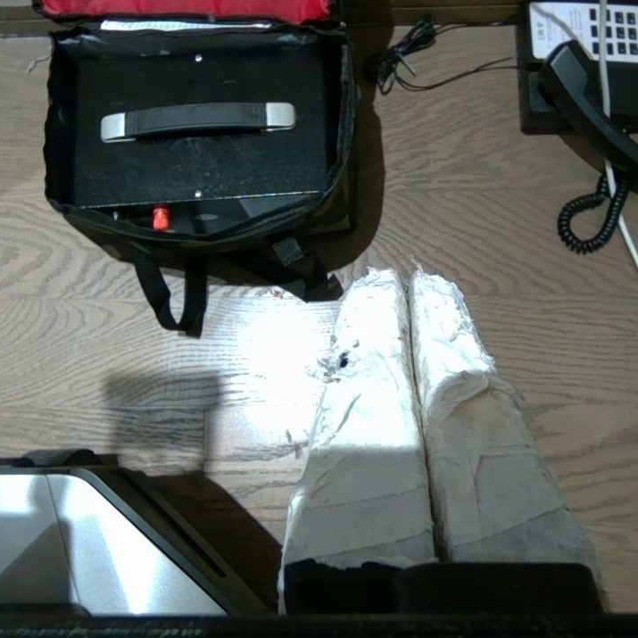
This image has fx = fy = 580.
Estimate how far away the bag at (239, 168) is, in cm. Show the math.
Actual size ≈ 30.9 cm
Opposite edges: (45, 168), (352, 168)
Apparent size = 352 − 45 = 307 px
Distance from the camera = focal length × actual size / apparent size = 580 × 30.9 / 307 = 58.4 cm
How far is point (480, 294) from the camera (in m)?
0.705
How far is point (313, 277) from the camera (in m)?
0.687
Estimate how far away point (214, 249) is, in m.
0.607
